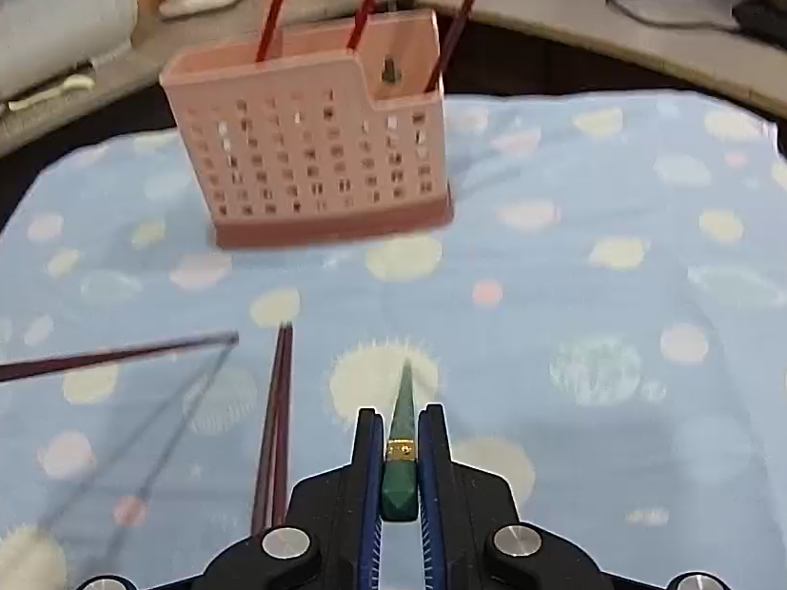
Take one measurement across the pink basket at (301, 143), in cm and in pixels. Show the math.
True size ≈ 16.2 cm
Edge pixels: (295, 26), (322, 241)
Size in the image = √((322 − 295)² + (241 − 26)²) = 217 px
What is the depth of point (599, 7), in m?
0.826
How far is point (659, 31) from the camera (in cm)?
72.5
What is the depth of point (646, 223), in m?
0.406
